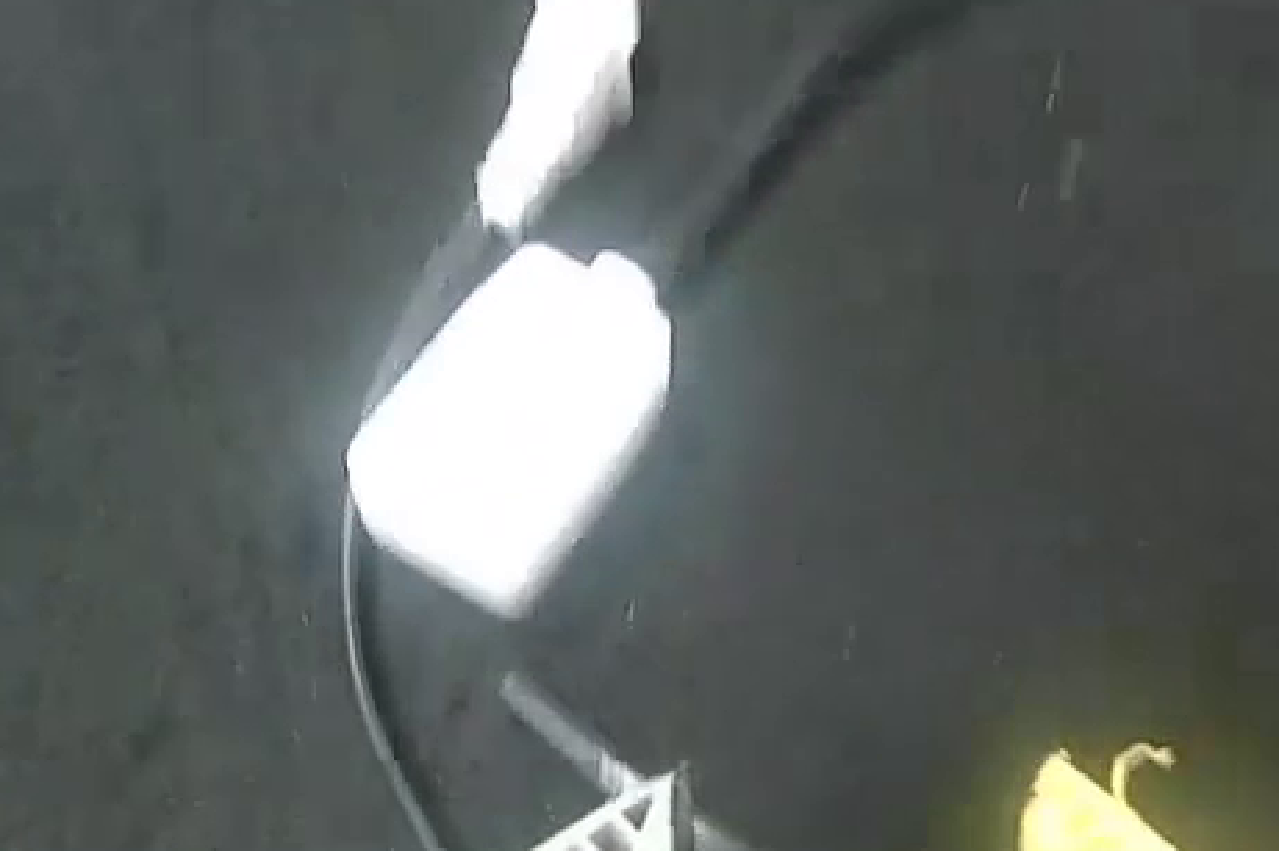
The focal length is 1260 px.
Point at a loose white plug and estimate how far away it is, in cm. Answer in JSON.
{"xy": [564, 87], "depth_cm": 21.1}
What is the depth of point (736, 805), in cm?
19.3
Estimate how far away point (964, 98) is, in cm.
24.1
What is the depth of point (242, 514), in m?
0.20
